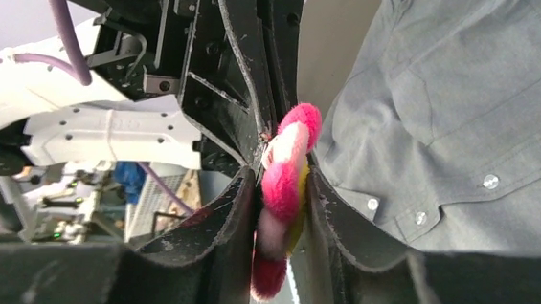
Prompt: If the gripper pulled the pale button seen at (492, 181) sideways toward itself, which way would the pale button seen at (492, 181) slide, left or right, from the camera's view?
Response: left

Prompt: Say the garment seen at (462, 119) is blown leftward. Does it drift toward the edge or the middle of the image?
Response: the middle

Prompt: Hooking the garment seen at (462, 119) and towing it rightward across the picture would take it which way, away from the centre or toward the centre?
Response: away from the centre

